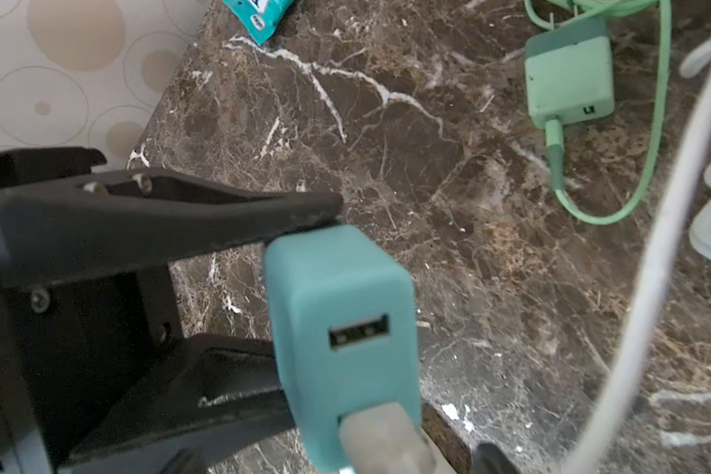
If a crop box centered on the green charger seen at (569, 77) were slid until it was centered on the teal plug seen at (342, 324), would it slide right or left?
Left
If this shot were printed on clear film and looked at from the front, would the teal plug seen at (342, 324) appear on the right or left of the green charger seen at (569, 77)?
Left
